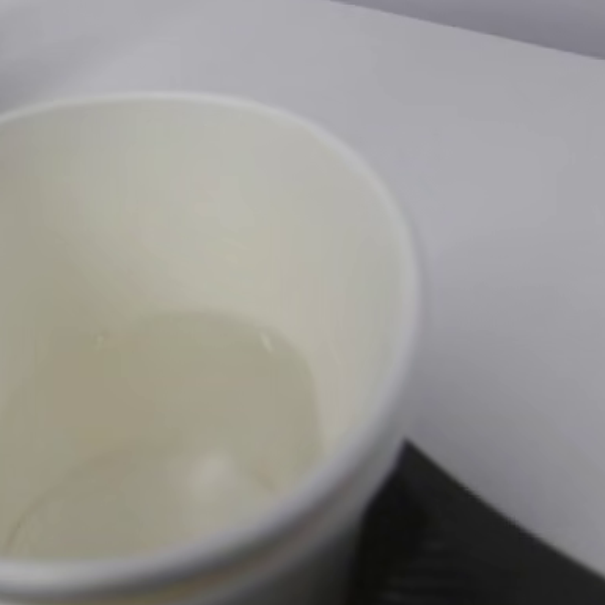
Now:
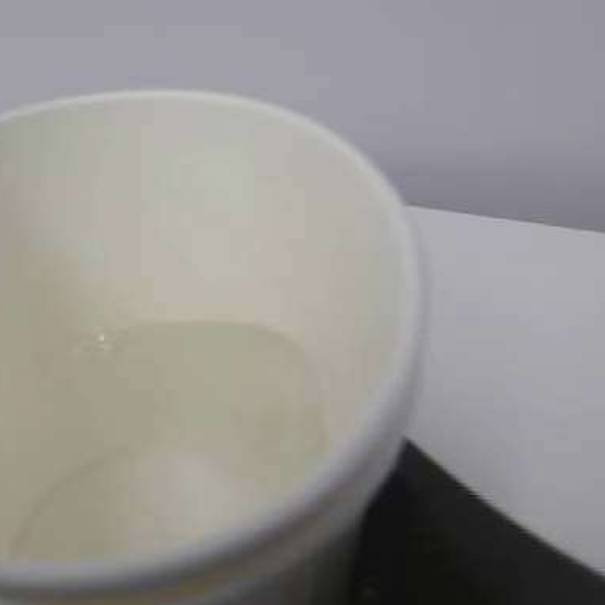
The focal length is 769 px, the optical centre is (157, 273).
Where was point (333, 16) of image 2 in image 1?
out of view
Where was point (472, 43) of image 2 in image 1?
out of view
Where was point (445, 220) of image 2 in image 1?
out of view
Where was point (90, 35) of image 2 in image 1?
out of view
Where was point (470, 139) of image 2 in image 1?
out of view
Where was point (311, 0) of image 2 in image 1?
out of view
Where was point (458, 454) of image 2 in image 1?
out of view
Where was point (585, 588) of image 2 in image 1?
on the gripper
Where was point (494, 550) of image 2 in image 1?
on the gripper
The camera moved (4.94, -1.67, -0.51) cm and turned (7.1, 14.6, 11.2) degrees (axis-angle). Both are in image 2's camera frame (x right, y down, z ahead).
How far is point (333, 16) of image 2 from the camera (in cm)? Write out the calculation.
Match in image 1: out of view, so can't triangulate
Estimated depth ≈ 27.9 cm
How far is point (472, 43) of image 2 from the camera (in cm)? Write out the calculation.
Match in image 1: out of view, so can't triangulate
Estimated depth ≈ 26.0 cm
